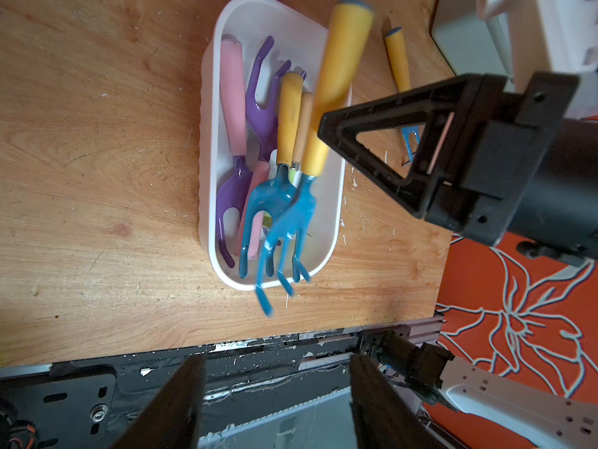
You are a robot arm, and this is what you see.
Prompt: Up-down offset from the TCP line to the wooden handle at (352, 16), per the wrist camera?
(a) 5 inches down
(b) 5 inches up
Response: (b)

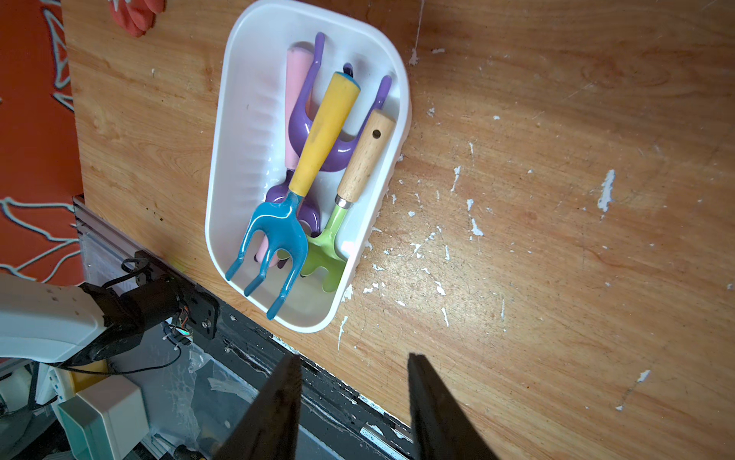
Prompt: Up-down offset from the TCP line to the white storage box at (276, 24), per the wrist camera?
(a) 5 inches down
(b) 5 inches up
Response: (b)

